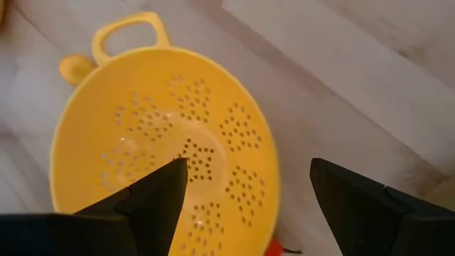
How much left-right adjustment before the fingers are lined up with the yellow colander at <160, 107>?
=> left by 2.6 inches
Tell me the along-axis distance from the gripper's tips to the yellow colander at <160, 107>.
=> 3.2 inches
